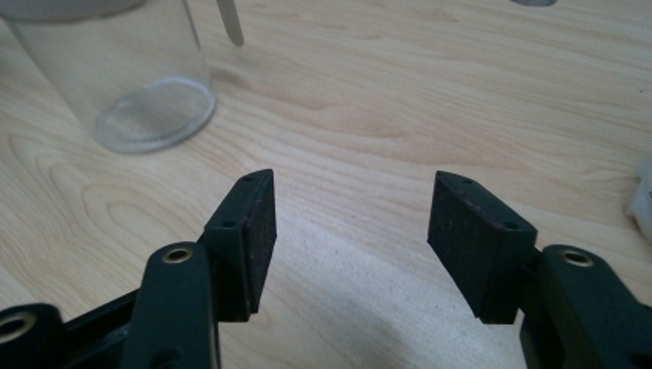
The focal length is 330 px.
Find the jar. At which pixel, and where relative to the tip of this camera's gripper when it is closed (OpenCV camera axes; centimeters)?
[122,73], offset (-10.4, -6.1, 4.3)

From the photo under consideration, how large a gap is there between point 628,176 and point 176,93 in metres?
0.242

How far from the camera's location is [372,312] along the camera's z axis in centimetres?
13.0

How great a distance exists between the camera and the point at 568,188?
0.169m

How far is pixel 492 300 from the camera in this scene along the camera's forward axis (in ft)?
0.250

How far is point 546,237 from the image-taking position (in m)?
0.151

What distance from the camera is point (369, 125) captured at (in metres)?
0.202

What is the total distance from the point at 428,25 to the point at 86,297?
29.9 cm

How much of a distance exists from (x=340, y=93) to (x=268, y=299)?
14.3cm

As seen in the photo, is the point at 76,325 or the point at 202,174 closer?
the point at 76,325

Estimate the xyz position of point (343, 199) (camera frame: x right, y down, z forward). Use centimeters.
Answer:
(0.9, 0.7, 16.6)

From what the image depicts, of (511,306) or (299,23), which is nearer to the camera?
(511,306)

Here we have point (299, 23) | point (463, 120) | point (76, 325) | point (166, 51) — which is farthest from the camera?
point (299, 23)

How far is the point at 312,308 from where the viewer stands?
0.432 feet

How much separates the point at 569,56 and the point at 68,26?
1.031 feet

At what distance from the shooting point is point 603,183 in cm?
17.1

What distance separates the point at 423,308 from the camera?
0.431ft

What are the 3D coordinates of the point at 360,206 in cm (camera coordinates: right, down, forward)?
(1.7, 1.0, 16.3)
